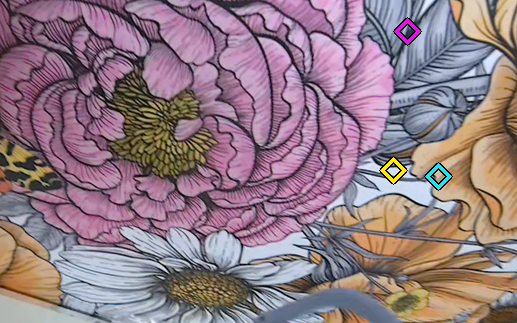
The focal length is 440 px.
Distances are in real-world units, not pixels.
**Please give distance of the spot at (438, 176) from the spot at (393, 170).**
4.4cm

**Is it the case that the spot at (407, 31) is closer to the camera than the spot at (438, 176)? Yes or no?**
Yes

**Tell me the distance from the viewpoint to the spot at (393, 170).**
41.3cm

